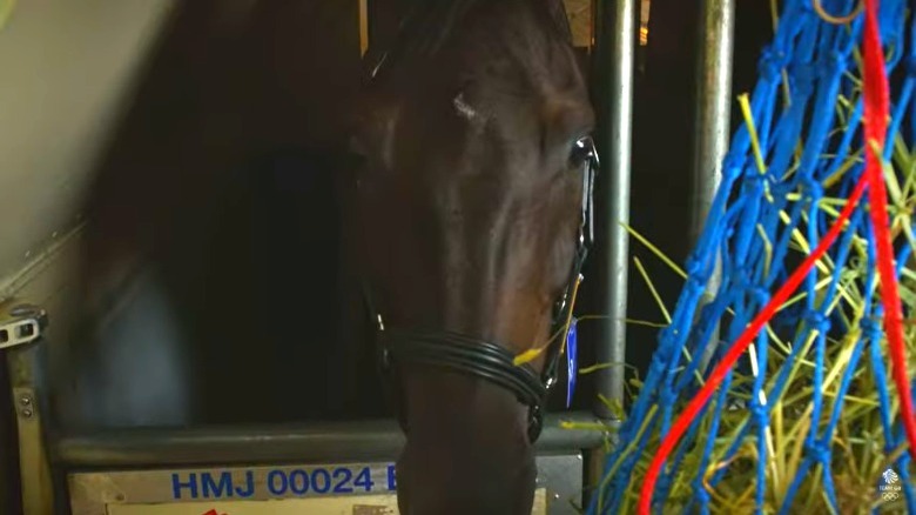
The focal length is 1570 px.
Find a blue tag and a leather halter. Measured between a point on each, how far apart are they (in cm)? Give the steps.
Blue tag: pixel (571, 360), depth ≈ 166.0 cm
Leather halter: pixel (490, 352), depth ≈ 142.5 cm
Gap across the image ≈ 9.3 cm
Depth gap = 166.0 − 142.5 = 23.5 cm
Total distance = √(gap across the image² + depth gap²) = √(9.3² + 23.5²) = 25.3 cm
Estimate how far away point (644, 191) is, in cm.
214.6
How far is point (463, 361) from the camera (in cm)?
141.6
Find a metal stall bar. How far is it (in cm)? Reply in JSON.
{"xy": [273, 442], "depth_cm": 166.8}
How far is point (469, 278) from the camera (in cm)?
142.1
